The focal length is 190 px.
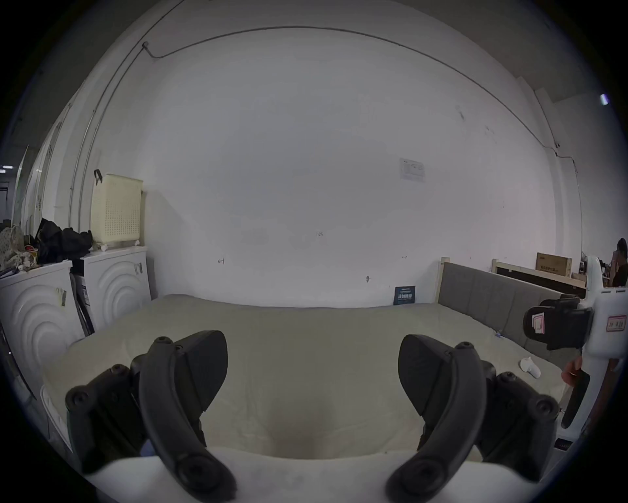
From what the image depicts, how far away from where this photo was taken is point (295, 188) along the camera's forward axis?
1.114 m

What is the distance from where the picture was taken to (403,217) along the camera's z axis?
1179mm

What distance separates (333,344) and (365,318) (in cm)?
33.0

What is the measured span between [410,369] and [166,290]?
62.87 inches

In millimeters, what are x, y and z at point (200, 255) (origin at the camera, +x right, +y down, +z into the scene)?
(-775, 26, 1114)

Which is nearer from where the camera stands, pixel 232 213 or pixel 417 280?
pixel 232 213

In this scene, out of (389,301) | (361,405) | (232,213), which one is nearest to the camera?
(361,405)

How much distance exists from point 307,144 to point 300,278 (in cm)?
88.0

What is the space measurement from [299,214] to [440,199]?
3.556 ft

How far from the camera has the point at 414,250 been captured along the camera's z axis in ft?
3.962

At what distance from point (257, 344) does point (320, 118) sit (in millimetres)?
1384

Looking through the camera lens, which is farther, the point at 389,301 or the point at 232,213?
the point at 389,301

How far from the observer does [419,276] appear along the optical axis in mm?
1230

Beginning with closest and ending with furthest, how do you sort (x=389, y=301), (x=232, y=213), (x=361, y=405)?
(x=361, y=405)
(x=232, y=213)
(x=389, y=301)

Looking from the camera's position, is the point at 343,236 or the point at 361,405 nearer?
the point at 361,405

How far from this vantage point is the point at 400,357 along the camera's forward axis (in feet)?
0.308

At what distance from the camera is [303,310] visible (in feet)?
3.543

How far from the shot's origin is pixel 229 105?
39.59 inches

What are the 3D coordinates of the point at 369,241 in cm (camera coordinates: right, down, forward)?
(35.8, -6.8, 118.0)

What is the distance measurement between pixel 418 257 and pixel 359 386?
103.8 centimetres

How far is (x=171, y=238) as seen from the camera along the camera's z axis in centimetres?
108.5

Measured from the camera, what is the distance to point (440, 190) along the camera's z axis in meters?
1.176

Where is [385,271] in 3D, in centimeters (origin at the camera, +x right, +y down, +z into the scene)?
(48.9, 13.6, 120.9)
